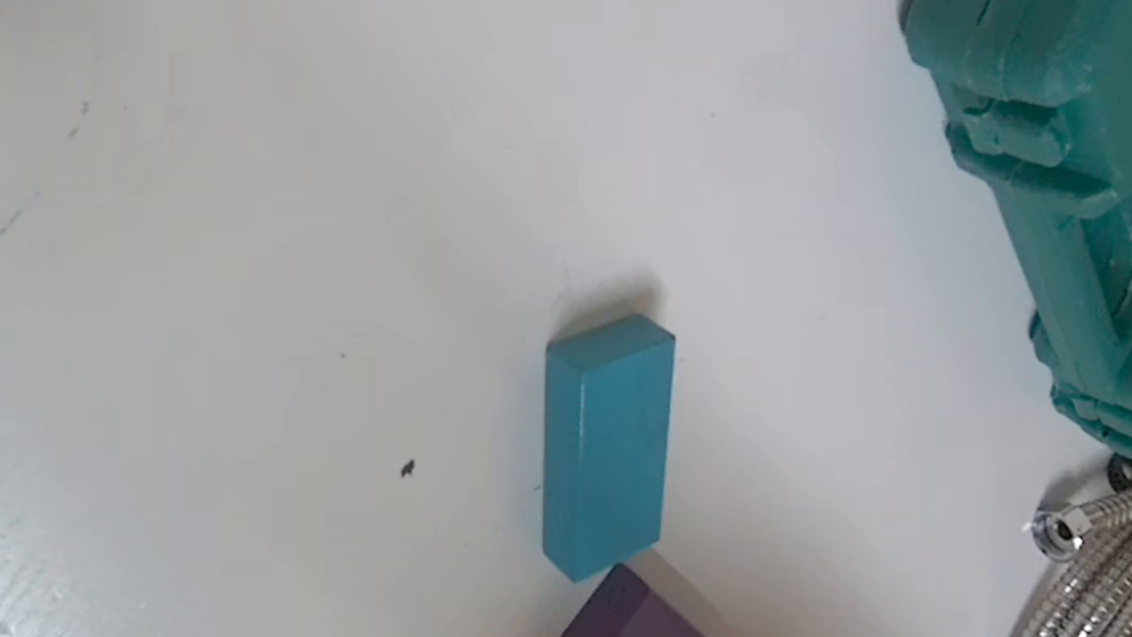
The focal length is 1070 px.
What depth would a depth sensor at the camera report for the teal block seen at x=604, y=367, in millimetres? About 249 millimeters
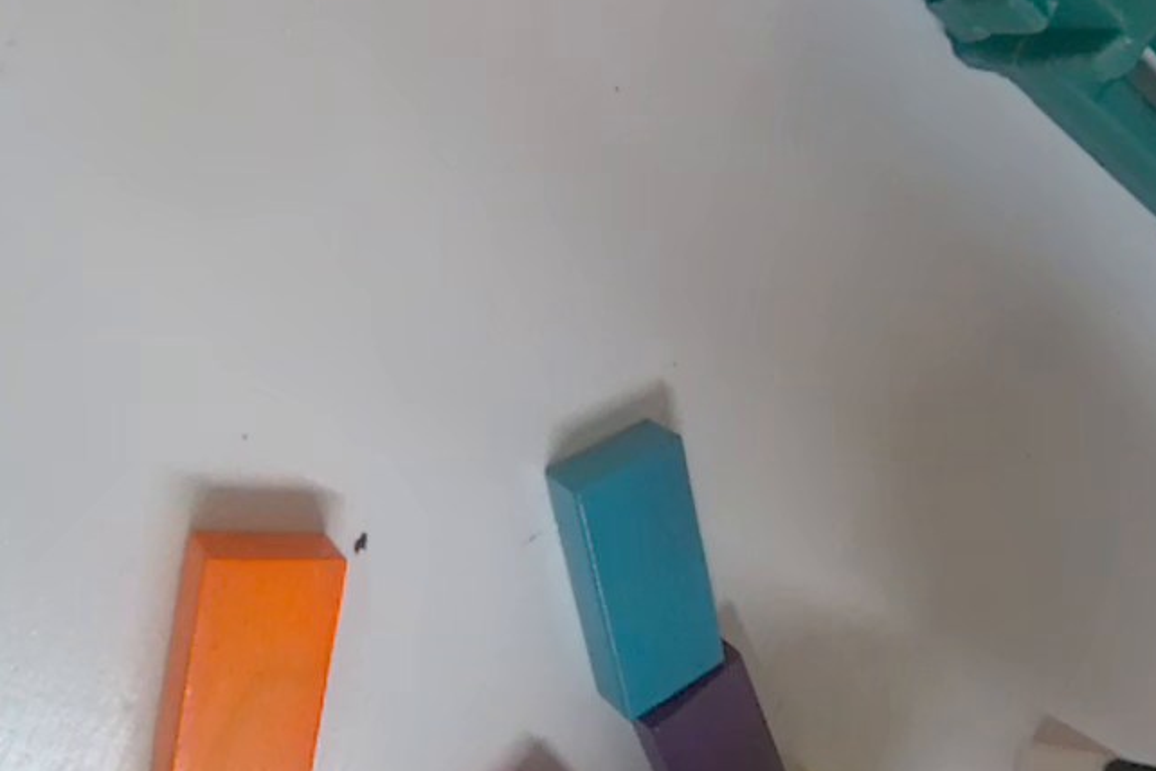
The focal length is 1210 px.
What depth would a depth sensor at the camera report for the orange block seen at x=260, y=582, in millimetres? About 229 millimeters
